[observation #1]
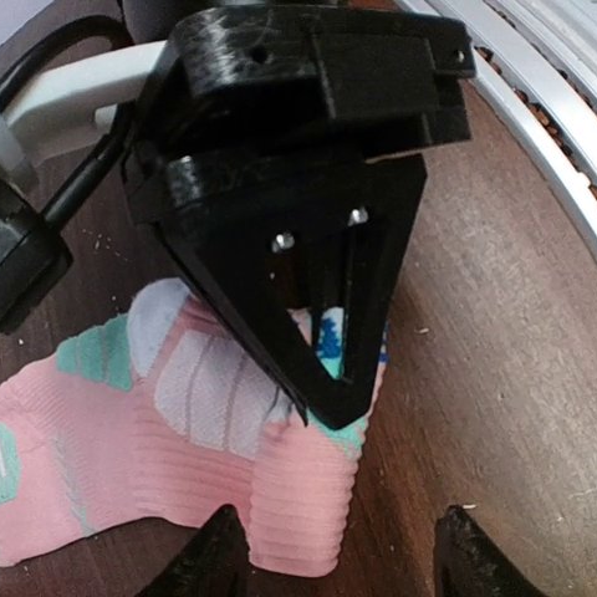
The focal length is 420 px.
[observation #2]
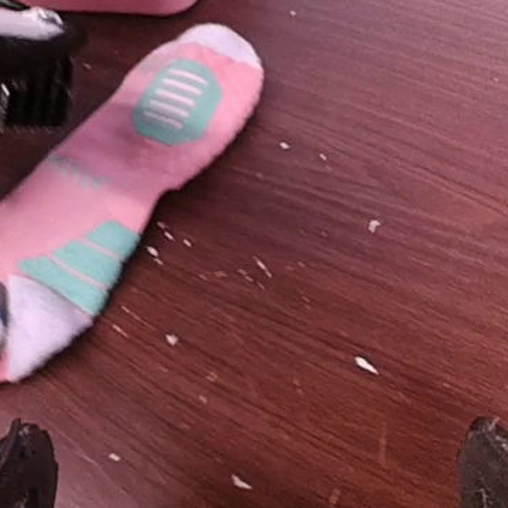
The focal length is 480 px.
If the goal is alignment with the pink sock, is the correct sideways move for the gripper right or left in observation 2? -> left
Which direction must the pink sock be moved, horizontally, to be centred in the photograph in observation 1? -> right
